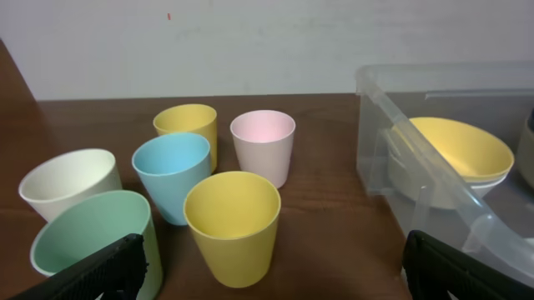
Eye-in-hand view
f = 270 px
- If the pink cup at pixel (262, 128) were pushed sideways until it fit snugly against the pale green cup at pixel (112, 215), which way would it travel in the photo, left or right? Answer in JSON.
- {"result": "left"}
- If this photo were rotated 180 degrees, which would then sit nearer the top edge, the pink cup at pixel (262, 128) or the pale green cup at pixel (112, 215)? Answer in JSON.
- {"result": "the pale green cup"}
- Someone behind the camera has a finger on the pale green cup at pixel (112, 215). Should I tell them to slide it left or right to reach the pink cup at pixel (262, 128)? Answer in JSON.
- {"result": "right"}
